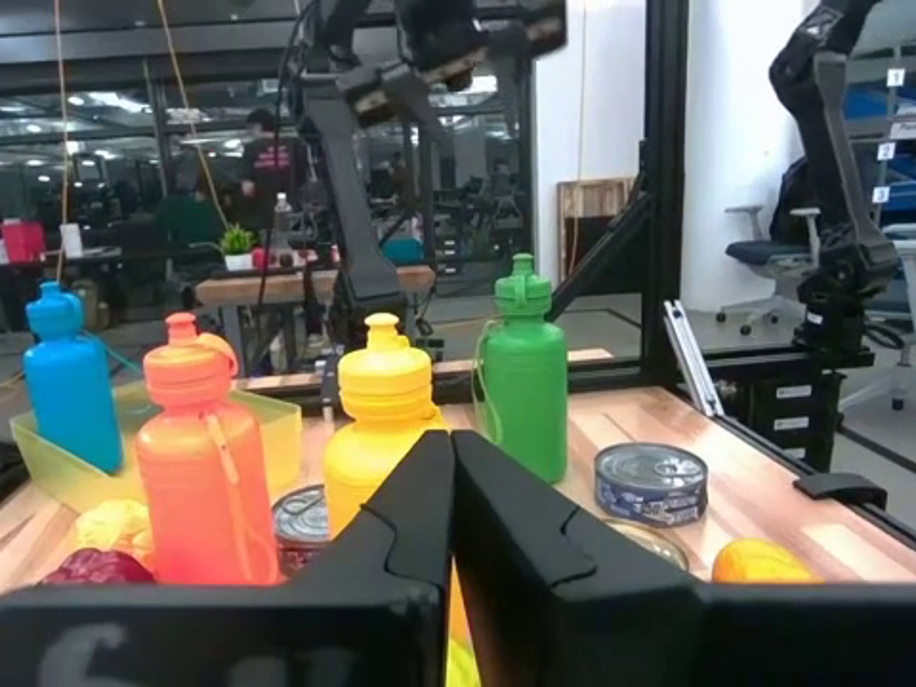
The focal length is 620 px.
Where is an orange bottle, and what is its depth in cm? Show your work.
Location: (199, 439)
Edges: (137, 460), (260, 444)
Span in pixels = √((260 - 137)² + (460 - 444)²) = 124 px
Real span ≈ 6.9 cm
Depth = focal length × real span / span in pixels = 620 × 6.9 / 124 = 34.5 cm
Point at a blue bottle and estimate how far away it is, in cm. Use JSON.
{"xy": [63, 361], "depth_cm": 58.1}
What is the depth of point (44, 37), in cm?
386.6
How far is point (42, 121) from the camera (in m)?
4.01
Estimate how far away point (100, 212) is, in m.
4.12
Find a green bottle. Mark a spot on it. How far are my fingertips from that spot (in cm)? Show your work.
Where the fingertips would meet: pixel (458, 458), depth ≈ 11.0 cm
Green bottle: pixel (521, 344), depth ≈ 52.0 cm
Ahead = object depth - fingertip depth = 52.0 - 11.0 = 41.0 cm
Right of the fingertips ≈ 9.1 cm
Down from the fingertips ≈ -2.4 cm
Straight-line distance = √(ahead² + right² + down²) = √(41.0² + 9.1² + (-2.4)²) = 42.1 cm
